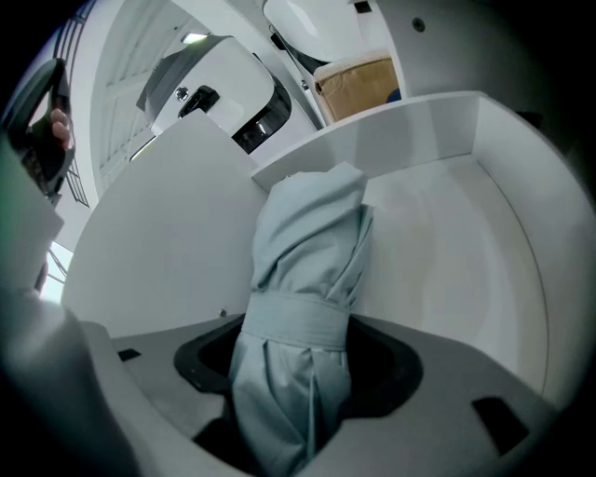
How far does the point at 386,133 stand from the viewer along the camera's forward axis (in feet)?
0.346

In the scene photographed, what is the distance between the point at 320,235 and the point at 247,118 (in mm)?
557

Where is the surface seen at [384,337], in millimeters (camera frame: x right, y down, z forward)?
(37, 40, 47)

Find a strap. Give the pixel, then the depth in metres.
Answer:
(292, 320), 0.060 metres

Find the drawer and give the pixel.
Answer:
(410, 122)

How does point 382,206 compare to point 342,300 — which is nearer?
point 342,300

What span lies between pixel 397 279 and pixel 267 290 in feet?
0.378

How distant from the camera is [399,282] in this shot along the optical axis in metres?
0.110

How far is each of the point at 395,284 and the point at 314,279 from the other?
96mm

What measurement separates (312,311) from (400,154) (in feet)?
0.590

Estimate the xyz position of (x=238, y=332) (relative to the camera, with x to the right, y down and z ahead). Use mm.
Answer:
(-32, 48, 65)

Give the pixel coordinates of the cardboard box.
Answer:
[358, 84]

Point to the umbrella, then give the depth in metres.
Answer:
[308,246], 0.070 metres

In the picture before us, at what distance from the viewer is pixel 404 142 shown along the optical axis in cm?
10.8

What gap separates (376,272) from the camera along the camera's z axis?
12.4 cm

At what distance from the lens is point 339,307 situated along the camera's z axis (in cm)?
6.8

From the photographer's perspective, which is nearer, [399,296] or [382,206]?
[399,296]

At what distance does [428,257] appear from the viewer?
100 millimetres

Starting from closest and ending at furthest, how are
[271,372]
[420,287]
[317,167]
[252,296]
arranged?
[271,372], [252,296], [420,287], [317,167]

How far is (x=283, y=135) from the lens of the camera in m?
0.458

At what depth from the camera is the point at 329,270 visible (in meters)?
0.068
